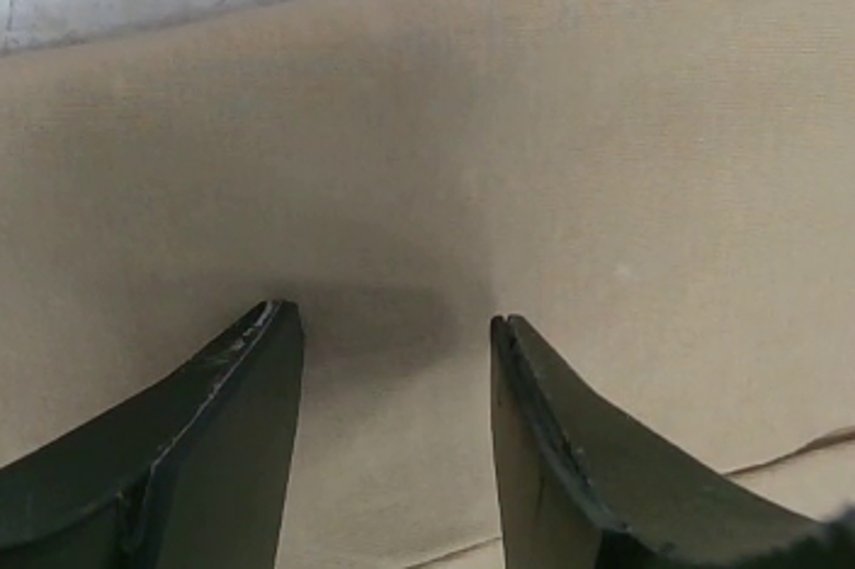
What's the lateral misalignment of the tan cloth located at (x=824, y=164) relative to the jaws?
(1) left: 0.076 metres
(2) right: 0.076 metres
2

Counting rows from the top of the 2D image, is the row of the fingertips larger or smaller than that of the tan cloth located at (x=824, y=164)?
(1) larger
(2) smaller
1

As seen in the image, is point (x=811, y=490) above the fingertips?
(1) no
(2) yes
1

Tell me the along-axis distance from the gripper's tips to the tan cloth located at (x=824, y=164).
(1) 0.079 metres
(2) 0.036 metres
2

